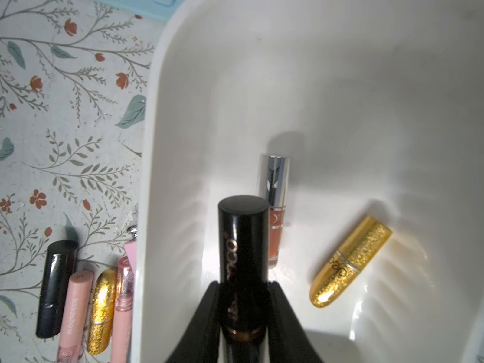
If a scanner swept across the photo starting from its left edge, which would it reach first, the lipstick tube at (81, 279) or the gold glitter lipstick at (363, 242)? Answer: The lipstick tube.
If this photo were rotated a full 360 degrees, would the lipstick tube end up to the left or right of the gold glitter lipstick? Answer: Left.
